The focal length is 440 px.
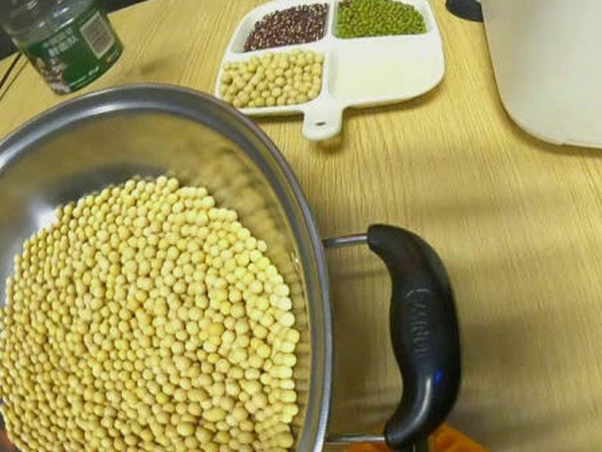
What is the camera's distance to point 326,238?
0.215 meters

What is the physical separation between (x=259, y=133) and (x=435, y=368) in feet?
0.394

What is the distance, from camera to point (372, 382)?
0.567 feet

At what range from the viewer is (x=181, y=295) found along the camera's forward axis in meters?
0.212

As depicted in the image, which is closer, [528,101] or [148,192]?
[528,101]

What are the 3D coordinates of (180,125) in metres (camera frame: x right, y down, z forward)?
(-0.064, -0.057, 0.210)

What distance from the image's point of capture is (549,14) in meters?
0.144

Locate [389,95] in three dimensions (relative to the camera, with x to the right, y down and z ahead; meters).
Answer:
(0.048, -0.086, 0.234)

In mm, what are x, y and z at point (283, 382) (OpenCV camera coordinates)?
(-10, 76, 174)

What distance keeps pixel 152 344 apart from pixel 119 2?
21.11 inches

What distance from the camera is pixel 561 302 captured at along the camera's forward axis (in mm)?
168

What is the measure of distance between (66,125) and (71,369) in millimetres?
154

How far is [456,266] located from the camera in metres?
0.190

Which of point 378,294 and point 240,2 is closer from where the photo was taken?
point 378,294

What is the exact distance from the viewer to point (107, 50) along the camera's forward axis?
0.802 feet

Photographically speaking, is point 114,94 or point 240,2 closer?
point 114,94

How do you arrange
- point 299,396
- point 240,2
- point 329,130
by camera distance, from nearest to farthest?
point 299,396 → point 329,130 → point 240,2

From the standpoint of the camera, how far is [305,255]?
0.467 feet

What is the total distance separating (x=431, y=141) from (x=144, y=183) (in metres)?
0.174

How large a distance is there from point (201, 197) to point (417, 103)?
14.4 centimetres

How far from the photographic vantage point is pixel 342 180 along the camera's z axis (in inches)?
9.08

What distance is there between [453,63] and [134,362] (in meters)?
0.287

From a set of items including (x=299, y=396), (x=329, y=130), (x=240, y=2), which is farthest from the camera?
(x=240, y=2)
